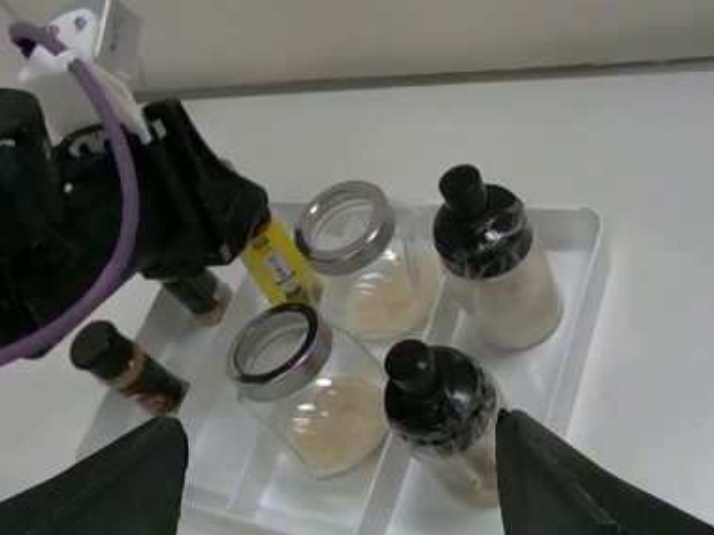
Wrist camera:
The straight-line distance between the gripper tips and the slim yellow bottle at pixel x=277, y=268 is 39.2 cm.
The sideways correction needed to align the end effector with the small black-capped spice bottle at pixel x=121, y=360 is 17.0 cm left.
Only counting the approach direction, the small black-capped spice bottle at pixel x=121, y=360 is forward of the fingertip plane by 25.1 cm.
